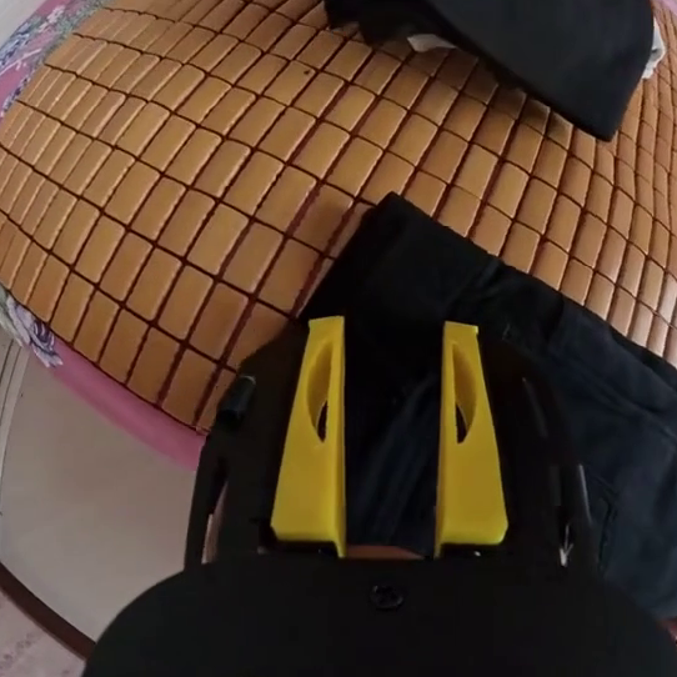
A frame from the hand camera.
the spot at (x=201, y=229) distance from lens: 21.6 centimetres
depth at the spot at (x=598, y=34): 14.5 centimetres
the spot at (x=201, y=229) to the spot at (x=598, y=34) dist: 31.8 centimetres
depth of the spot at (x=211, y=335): 21.1 centimetres
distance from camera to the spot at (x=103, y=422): 22.7 centimetres
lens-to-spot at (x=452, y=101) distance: 22.9 centimetres
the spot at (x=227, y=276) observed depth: 21.4 centimetres
